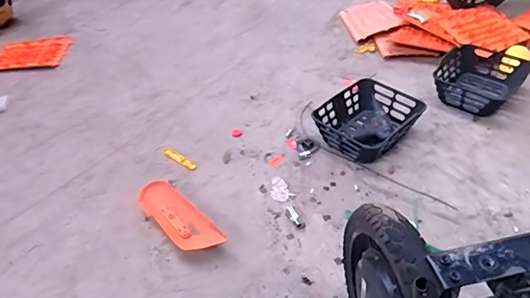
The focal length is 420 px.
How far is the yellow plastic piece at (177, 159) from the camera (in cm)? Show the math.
Edge pixels: (162, 148), (196, 168)
Real span ≈ 13.1 cm
Span in pixels = √((196 − 162)² + (168 − 148)²) = 39 px
Depth = focal length × real span / span in pixels = 420 × 13.1 / 39 = 141.1 cm
